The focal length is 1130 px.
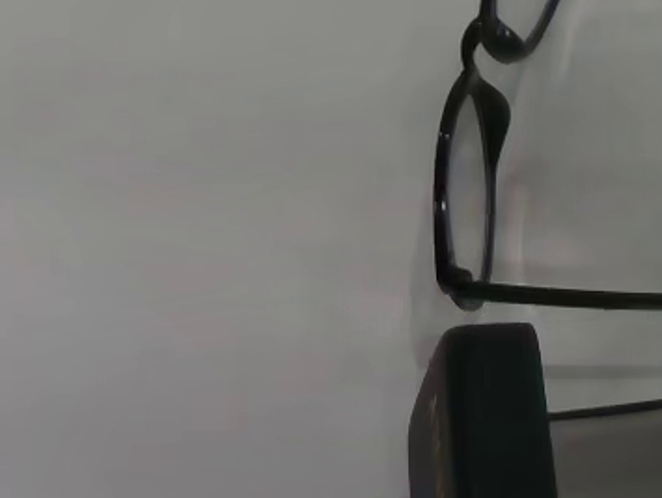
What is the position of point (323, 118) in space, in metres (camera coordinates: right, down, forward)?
(-0.002, -0.041, 0.359)

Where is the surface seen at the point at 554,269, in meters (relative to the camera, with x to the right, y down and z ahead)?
(0.060, 0.006, 0.315)

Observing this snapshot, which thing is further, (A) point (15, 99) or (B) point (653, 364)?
(A) point (15, 99)

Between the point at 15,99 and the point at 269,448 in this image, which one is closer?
the point at 269,448

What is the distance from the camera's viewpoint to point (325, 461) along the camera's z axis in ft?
1.034

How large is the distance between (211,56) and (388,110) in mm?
70

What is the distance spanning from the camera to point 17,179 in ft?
1.287

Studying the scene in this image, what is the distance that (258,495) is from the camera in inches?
12.50

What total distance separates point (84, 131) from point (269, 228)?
8.6 cm

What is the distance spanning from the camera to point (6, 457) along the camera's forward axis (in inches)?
13.77

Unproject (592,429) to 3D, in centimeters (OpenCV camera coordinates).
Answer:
(6.4, 4.4, 28.6)

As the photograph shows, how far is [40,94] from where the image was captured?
1.326 feet

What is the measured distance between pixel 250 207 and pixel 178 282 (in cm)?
3.3

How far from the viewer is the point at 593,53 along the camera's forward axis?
0.337 metres

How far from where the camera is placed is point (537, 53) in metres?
0.343

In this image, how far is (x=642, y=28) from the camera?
33.4cm

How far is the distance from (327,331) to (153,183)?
8.4cm

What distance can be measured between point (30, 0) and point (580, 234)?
22.9 centimetres

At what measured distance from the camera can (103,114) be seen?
0.391 meters

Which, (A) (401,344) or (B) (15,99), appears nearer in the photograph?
(A) (401,344)
